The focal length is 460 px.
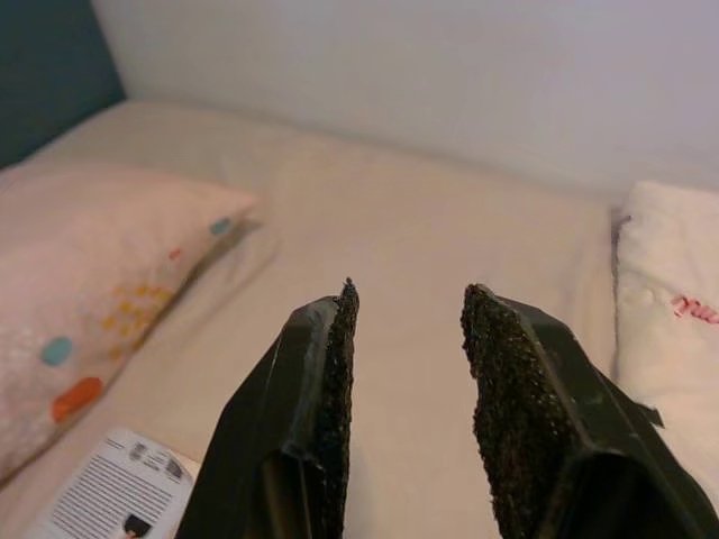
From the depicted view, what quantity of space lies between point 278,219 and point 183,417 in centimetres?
34.9

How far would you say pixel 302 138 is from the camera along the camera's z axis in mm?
904

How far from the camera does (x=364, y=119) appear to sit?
0.891 metres

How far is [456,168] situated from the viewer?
2.834 feet

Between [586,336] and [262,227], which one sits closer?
[586,336]

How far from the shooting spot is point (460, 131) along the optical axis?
852 mm

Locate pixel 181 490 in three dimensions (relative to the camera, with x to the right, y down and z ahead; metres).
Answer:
(-0.163, 0.205, 0.411)

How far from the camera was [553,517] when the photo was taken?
0.206 ft

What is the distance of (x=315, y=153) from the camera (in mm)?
870

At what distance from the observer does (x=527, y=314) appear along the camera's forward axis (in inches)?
3.17

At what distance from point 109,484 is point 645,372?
0.563 meters

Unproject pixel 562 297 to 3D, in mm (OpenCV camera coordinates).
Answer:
(278, 44, 624)

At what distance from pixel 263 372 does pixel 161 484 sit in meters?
0.431

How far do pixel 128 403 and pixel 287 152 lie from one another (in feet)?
1.745

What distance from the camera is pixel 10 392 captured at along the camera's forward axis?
0.421 m

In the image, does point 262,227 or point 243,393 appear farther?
point 262,227

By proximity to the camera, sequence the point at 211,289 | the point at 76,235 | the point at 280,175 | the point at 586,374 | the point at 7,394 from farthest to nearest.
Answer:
the point at 280,175, the point at 211,289, the point at 76,235, the point at 7,394, the point at 586,374

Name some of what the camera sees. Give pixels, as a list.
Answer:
- pale wall [448,67]
